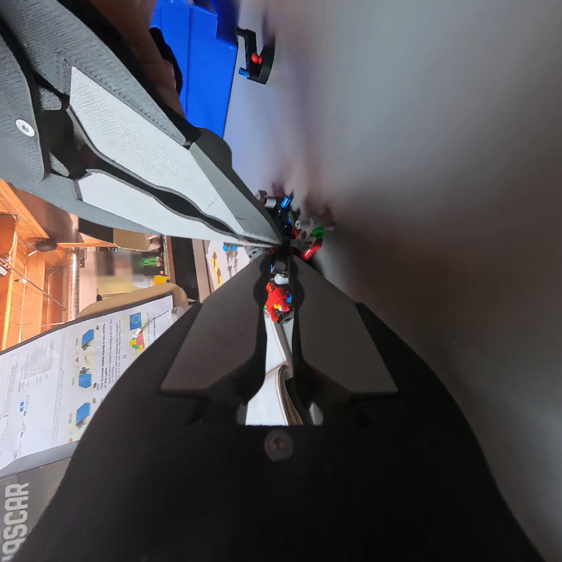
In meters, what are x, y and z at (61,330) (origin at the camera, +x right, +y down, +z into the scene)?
(-0.441, 0.099, 0.474)

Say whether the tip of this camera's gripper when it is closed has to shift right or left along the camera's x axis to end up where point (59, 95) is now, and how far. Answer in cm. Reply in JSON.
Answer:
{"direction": "left", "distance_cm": 8.0}

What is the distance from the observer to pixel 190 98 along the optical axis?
280 millimetres

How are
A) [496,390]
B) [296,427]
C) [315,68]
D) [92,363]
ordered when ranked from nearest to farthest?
[296,427], [496,390], [315,68], [92,363]

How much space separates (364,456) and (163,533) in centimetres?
3.8

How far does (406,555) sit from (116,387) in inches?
2.82

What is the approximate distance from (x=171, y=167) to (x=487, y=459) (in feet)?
0.53

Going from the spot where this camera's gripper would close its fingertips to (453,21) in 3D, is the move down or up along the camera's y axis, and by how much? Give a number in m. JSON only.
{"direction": "up", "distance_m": 0.073}

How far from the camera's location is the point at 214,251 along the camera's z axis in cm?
41.1

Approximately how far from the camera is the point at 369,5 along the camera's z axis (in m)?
0.11

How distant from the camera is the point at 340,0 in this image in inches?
4.86

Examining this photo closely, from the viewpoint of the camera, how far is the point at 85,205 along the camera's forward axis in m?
0.12

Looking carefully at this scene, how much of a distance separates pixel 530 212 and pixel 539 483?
79 mm

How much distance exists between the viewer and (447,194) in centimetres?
8.5

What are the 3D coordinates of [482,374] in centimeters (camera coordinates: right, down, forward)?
(6.8, 3.1, 7.9)

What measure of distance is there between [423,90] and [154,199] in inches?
4.87

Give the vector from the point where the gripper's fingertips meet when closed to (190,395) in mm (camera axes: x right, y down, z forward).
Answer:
(-24, 46, -89)

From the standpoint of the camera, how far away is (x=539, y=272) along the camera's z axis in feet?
0.22

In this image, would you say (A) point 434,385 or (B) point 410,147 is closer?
(A) point 434,385

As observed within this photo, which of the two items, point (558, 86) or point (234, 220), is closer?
point (558, 86)

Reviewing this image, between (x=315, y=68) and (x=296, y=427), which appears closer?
(x=296, y=427)

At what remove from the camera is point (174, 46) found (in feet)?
0.77

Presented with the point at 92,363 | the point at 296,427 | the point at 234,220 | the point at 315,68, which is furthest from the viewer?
the point at 92,363

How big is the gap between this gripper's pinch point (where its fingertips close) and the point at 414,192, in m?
0.08

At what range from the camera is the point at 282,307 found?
6.28 inches

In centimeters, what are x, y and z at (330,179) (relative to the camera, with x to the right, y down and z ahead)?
(3.0, -6.0, 14.0)

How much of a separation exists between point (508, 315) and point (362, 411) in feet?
0.18
